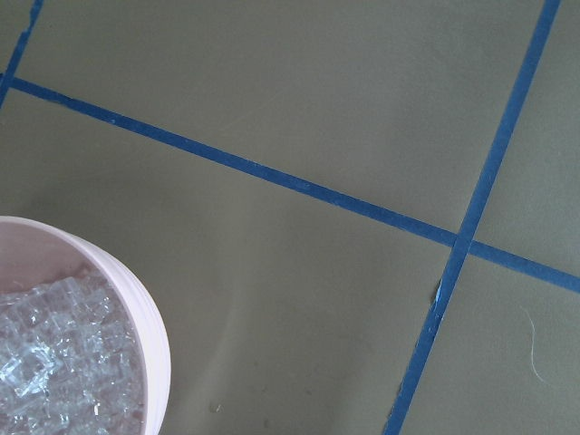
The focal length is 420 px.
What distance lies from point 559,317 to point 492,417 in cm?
8.1

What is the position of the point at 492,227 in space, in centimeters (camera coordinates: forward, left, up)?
(29.2, -14.0, -0.8)

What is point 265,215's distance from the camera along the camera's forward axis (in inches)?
12.53

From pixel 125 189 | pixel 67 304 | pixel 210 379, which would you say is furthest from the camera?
pixel 125 189

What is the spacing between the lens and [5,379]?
26.0cm

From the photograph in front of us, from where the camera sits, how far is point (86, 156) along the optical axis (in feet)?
1.134

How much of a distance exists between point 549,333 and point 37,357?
1.098ft

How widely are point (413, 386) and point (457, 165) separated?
0.521 feet

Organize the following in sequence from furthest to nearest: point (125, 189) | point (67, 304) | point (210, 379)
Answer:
point (125, 189)
point (210, 379)
point (67, 304)

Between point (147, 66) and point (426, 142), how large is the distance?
0.757 ft

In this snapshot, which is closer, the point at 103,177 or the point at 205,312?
the point at 205,312

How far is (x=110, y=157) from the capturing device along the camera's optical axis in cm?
34.2

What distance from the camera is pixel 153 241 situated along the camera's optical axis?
0.330 meters

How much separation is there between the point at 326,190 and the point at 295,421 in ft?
0.555

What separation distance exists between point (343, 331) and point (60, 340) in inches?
7.55

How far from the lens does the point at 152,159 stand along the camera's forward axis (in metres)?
0.336

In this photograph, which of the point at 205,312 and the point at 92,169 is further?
the point at 92,169

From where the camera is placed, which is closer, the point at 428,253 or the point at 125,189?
the point at 428,253

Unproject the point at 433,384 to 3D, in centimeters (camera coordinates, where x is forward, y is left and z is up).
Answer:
(29.0, -9.9, -11.7)

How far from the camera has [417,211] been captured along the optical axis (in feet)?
0.987

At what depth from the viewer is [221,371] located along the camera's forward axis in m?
0.313

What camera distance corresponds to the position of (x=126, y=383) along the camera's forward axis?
0.283 meters

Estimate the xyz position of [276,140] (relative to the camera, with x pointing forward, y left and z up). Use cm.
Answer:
(32.2, 1.1, 5.8)
